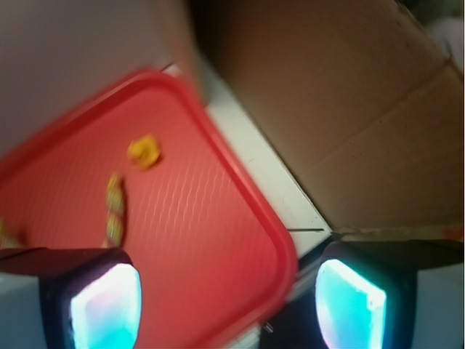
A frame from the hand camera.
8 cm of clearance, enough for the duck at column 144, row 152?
Yep
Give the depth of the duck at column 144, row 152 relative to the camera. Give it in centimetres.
26.9
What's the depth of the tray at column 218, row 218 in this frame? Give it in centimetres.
25.6
